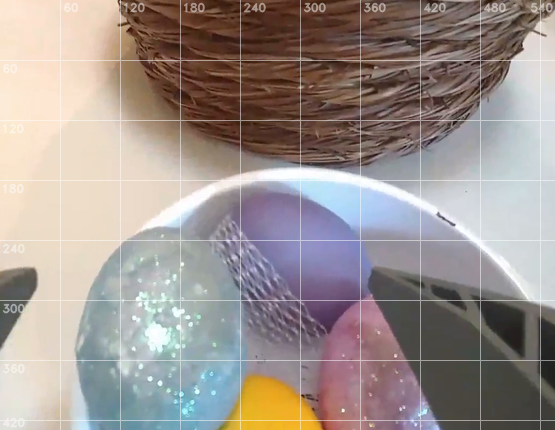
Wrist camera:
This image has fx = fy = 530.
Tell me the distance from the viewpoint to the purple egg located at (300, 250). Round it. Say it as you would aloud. Sixteen centimetres
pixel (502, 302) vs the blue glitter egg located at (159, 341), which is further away The blue glitter egg located at (159, 341)
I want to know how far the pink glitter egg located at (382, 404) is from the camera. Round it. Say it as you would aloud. Fourteen centimetres
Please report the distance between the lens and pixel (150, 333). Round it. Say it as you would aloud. Eleven centimetres
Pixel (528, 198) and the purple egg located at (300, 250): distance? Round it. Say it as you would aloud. Sixteen centimetres
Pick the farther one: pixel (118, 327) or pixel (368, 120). Pixel (368, 120)
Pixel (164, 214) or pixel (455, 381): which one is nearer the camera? Pixel (455, 381)
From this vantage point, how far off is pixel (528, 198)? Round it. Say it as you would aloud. Twenty-seven centimetres
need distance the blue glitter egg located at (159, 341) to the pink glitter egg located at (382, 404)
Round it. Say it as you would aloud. Six centimetres
